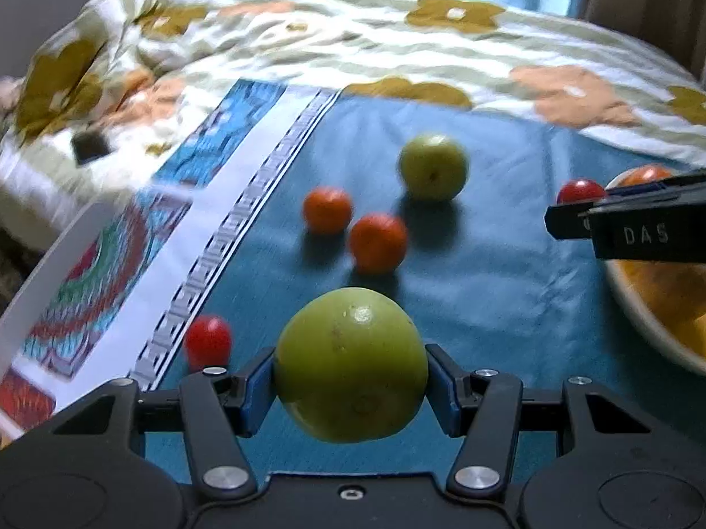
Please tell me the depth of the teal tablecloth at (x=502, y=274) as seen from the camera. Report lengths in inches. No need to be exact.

11 inches

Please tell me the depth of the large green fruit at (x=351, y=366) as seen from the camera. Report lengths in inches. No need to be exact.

4 inches

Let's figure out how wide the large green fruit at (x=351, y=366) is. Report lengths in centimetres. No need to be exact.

5 centimetres

